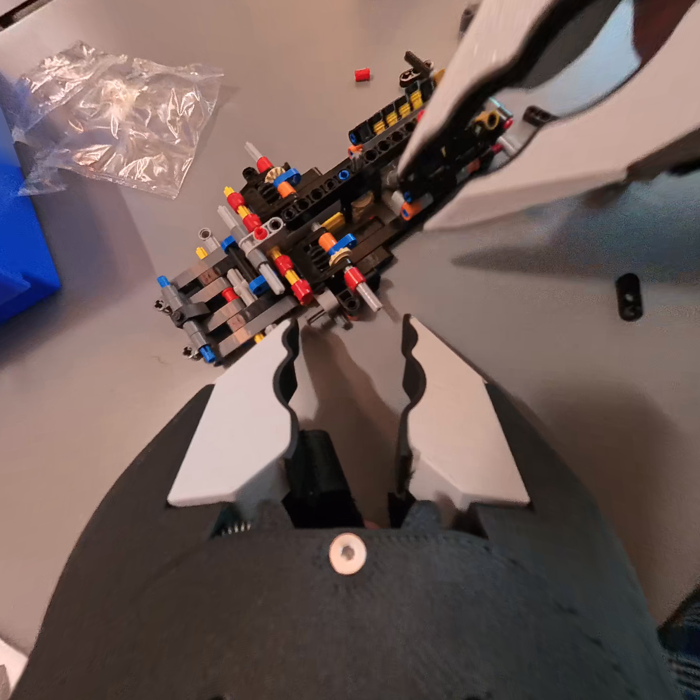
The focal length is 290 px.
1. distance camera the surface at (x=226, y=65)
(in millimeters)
About 215 mm
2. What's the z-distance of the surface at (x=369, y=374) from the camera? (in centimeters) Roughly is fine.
About 15 cm
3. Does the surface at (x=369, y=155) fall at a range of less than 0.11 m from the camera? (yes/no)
No
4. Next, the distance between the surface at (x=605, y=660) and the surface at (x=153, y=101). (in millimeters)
About 328 mm
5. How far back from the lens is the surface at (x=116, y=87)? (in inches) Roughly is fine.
About 9 in
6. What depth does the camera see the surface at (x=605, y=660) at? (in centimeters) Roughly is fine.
About 4 cm
